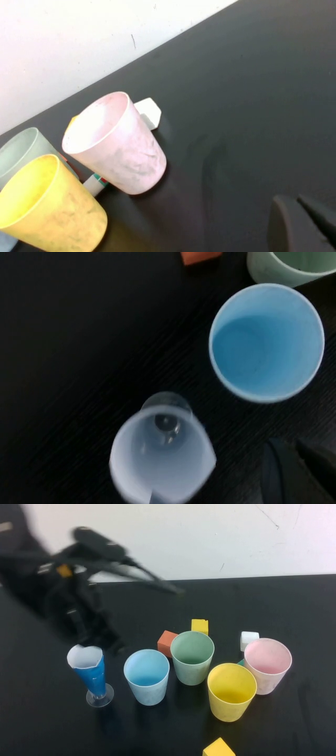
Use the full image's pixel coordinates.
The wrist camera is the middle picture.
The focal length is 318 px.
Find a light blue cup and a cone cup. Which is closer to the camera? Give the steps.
Light blue cup: pixel (267, 341), depth ≈ 29.8 cm
Cone cup: pixel (160, 462), depth ≈ 23.5 cm
Compare the depths: 23.5 < 29.8
Closer to the camera: cone cup
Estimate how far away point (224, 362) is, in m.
0.308
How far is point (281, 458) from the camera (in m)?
0.097
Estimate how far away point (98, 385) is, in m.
0.311
